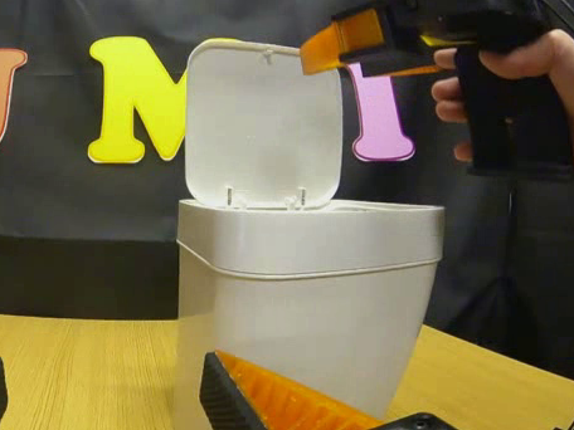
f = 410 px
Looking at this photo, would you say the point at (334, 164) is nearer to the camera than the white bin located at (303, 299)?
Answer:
No
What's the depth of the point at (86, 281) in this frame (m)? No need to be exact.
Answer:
The point at (86, 281) lies at roughly 0.66 m from the camera.
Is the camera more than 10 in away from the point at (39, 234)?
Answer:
Yes
